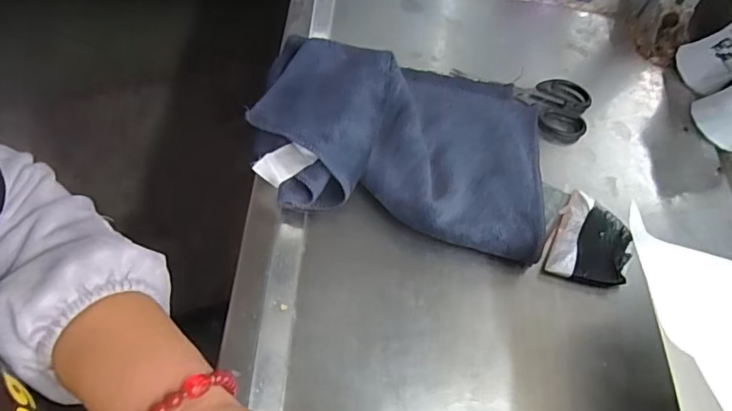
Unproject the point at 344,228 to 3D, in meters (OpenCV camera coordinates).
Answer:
(-0.016, 0.017, 0.393)

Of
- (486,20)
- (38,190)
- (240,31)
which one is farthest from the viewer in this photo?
(240,31)

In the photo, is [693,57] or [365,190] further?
[693,57]

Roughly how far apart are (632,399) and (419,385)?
154 mm

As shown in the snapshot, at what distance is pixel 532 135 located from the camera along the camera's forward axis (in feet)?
1.52

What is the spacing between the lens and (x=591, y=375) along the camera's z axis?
365 millimetres

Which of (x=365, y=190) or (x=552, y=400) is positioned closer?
(x=552, y=400)

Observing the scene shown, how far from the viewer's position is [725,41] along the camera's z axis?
0.51 metres

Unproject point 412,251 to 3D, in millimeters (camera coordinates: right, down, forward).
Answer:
(35, 34, 384)

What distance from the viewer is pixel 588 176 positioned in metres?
0.46

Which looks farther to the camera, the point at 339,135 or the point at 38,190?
the point at 339,135

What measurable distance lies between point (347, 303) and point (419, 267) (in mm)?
60

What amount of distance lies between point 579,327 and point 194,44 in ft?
3.97

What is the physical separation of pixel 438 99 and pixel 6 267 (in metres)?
0.35

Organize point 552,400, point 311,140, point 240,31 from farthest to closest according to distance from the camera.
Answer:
point 240,31
point 311,140
point 552,400

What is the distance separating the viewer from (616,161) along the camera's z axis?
18.51 inches

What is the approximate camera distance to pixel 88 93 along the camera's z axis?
50.32 inches

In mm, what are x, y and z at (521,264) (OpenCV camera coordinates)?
(118, 44, 392)

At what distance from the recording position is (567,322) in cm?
37.9

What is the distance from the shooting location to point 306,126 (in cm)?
39.5

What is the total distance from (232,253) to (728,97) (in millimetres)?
920

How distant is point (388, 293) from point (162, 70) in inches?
44.76

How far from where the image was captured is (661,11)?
1.797 feet
